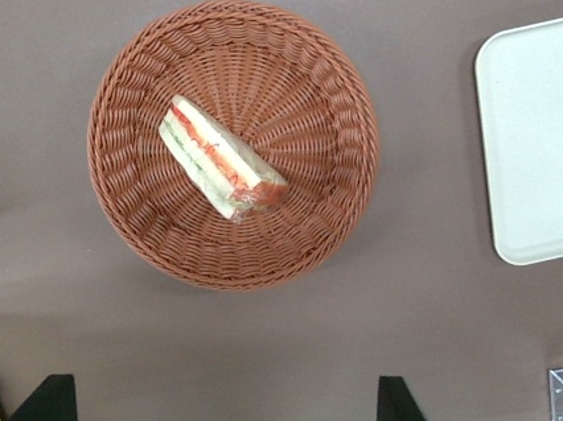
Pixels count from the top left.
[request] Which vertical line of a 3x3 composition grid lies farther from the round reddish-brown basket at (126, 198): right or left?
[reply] right
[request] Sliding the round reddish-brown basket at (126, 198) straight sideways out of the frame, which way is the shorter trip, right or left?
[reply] left
